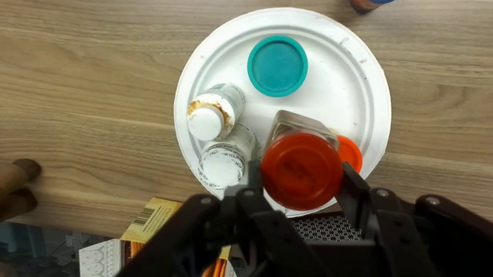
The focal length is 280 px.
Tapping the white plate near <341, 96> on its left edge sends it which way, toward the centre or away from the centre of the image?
away from the centre

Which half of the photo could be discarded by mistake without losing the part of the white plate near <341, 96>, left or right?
left

